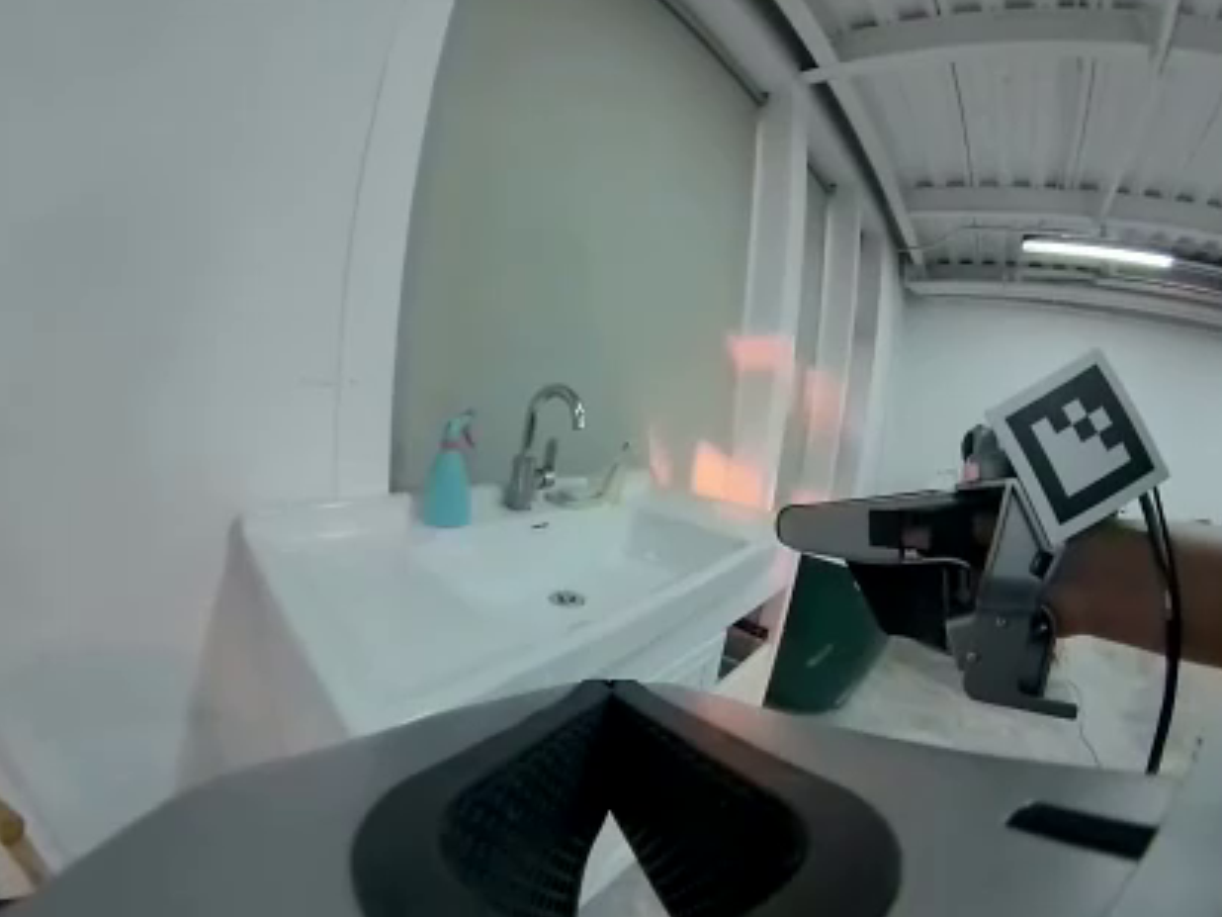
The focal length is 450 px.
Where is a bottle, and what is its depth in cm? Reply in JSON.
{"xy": [446, 494], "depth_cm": 72.9}
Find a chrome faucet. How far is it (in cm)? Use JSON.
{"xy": [526, 479], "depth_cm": 89.3}
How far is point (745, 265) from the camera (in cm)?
194.1
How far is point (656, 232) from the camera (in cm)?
142.6
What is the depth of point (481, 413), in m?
1.036
